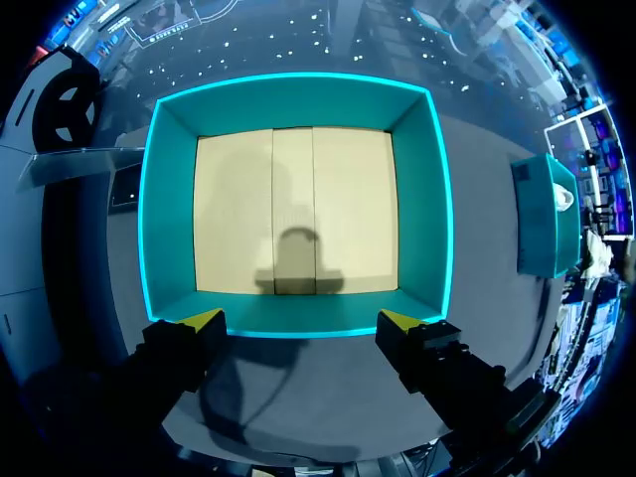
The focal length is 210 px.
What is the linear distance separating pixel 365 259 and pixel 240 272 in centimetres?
20.5

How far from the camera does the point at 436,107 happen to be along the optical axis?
1.116ft

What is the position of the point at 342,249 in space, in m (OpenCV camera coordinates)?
(0.050, 0.019, 0.335)

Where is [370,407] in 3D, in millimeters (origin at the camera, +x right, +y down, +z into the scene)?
(135, 387, 348)

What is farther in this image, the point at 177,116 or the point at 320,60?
the point at 320,60

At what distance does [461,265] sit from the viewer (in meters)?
0.349

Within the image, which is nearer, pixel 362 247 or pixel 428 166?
pixel 428 166

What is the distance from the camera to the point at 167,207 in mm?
248

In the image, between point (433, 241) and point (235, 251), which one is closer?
point (433, 241)

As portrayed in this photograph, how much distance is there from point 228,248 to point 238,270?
40 mm

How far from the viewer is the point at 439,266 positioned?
8.70 inches

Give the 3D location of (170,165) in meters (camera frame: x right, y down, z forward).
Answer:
(-0.207, -0.107, 0.247)

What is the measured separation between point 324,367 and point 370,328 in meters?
0.209

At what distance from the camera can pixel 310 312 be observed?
0.255 metres

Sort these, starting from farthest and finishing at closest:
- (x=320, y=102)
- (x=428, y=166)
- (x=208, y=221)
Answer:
(x=208, y=221) → (x=320, y=102) → (x=428, y=166)

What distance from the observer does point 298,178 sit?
0.330 m

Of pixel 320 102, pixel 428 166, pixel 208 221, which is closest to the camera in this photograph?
pixel 428 166

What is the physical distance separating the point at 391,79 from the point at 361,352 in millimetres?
558

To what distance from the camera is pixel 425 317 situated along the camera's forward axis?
208mm

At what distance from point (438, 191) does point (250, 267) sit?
0.295 metres

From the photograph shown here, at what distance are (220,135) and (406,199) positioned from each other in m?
0.338

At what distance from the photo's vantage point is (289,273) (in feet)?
1.091

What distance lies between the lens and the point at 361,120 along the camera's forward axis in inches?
11.87
